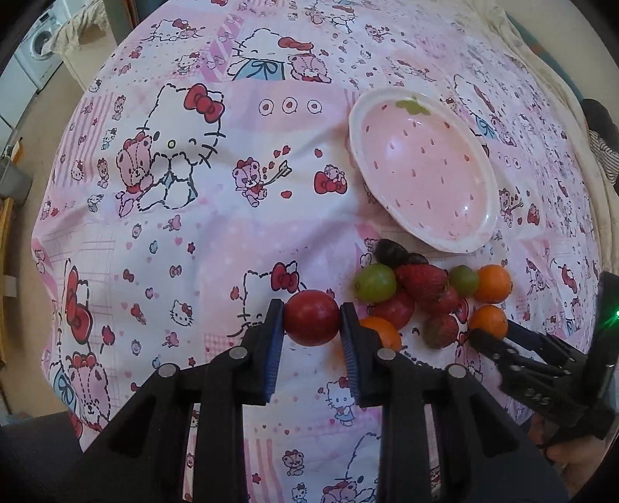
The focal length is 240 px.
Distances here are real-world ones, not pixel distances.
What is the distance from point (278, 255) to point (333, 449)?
0.476 feet

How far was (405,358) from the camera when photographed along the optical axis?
0.072 meters

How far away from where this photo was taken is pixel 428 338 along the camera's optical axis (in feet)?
0.549

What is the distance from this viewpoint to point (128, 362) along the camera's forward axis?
0.394 ft

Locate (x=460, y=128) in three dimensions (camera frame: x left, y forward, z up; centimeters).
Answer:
(-19.2, 23.5, 15.4)

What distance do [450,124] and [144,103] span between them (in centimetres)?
34.6

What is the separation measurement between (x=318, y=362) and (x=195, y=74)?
27.9 centimetres

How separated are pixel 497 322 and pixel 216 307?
0.790ft

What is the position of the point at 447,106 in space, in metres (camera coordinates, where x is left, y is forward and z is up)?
(-0.186, 0.243, 0.193)

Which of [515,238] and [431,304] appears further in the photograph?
[515,238]

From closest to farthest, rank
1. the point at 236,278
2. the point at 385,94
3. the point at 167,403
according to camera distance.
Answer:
the point at 167,403, the point at 236,278, the point at 385,94

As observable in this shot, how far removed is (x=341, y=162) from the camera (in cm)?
19.7

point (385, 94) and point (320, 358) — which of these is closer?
point (320, 358)

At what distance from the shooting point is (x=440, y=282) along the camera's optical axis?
156 mm

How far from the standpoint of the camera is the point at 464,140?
0.778 ft

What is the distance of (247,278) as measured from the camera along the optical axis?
154 millimetres

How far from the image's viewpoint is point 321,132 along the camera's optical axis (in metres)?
0.197

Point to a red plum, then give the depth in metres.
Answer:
(312, 318), 0.107 metres
